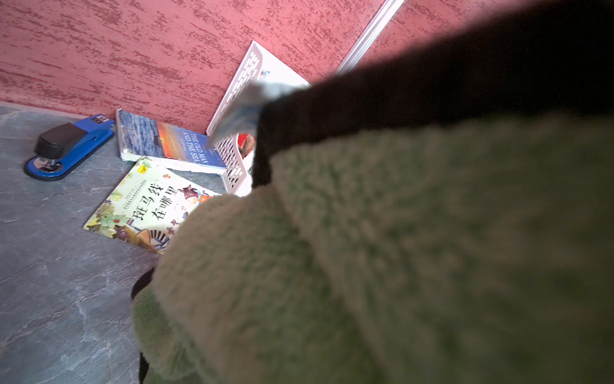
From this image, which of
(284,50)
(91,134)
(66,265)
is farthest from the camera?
(284,50)

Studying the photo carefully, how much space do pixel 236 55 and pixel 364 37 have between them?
461 millimetres

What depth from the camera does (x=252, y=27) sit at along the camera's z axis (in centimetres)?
50.3

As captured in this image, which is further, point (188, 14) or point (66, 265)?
point (188, 14)

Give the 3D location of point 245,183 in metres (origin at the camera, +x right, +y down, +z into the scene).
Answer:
(-0.139, -0.016, 0.503)

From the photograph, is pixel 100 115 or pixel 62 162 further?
pixel 100 115

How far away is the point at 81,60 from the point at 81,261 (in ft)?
1.085

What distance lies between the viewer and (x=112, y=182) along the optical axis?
372 millimetres

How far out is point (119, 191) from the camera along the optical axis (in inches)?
14.34

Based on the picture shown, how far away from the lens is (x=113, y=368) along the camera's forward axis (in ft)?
0.798

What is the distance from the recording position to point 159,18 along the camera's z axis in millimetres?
394

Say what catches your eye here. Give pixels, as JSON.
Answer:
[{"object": "cloth", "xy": [365, 250]}]

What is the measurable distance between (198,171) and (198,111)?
6.99 inches

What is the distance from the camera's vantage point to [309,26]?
592mm

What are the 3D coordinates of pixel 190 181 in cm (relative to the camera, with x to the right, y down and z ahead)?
(-25.9, -1.9, 48.6)

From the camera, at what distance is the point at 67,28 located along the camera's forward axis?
340mm

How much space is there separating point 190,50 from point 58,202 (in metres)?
0.353

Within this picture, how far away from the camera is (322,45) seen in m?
0.668
